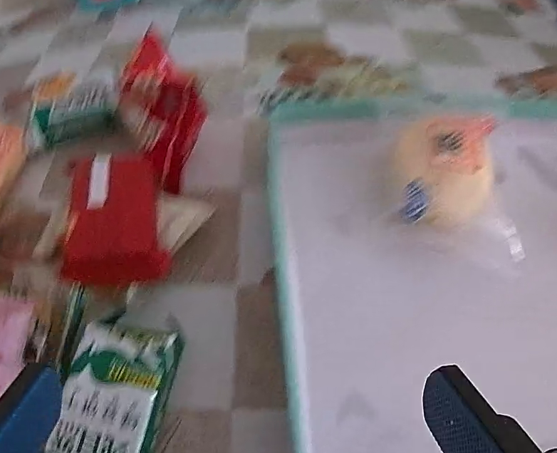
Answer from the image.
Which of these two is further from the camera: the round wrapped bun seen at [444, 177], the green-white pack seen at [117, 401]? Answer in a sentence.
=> That's the round wrapped bun.
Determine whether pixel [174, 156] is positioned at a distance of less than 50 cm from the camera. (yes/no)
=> Yes.
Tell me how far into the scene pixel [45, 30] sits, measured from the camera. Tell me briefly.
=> 39.0 cm or so.
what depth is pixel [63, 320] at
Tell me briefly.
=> Maybe 19.0 cm.
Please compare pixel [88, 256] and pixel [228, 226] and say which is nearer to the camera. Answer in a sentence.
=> Pixel [88, 256] sits closer.
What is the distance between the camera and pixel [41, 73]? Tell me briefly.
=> Somewhere near 33.9 cm.
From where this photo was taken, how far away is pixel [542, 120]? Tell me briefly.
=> Maybe 26.1 cm.
